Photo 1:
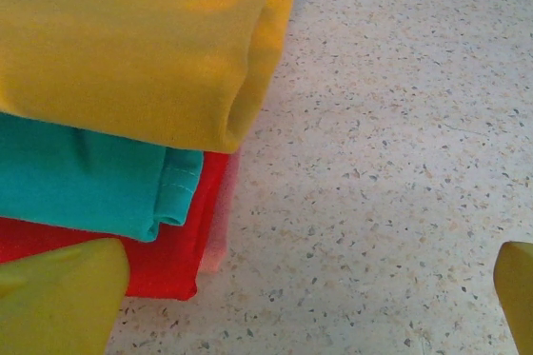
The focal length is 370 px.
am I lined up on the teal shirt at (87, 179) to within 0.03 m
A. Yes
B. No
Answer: B.
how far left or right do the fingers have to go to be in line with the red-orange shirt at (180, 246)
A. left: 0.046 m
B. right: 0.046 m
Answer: A.
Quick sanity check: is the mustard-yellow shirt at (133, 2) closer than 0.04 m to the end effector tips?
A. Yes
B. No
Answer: B.
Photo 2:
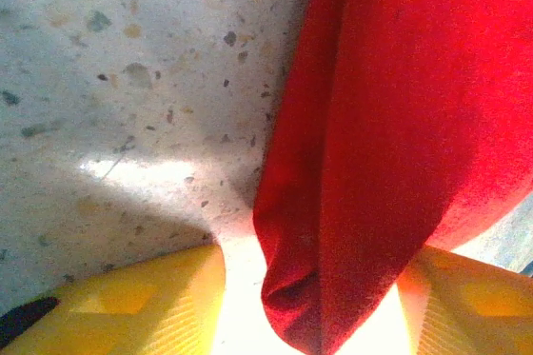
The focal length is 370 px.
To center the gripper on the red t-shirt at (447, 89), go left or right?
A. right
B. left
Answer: A.
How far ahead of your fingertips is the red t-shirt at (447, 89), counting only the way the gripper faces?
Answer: 0.013 m
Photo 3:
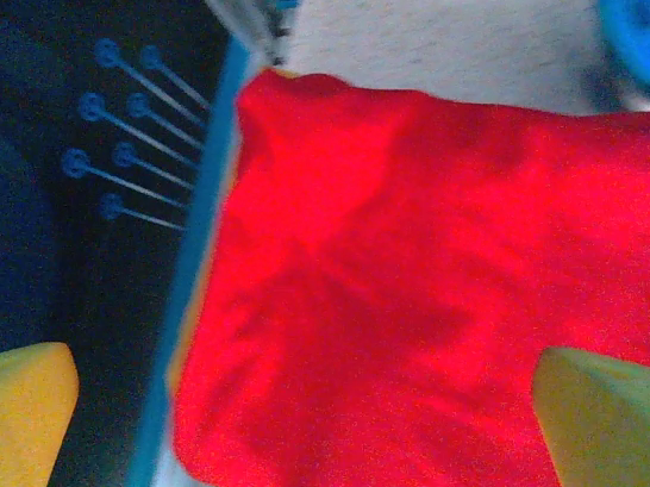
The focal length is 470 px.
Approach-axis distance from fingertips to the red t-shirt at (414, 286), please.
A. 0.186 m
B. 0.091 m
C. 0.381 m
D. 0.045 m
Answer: B.
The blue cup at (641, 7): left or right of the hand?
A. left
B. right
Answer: B.
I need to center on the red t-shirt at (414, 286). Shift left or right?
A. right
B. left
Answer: A.
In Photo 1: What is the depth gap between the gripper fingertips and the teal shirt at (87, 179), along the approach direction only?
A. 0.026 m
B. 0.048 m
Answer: A.
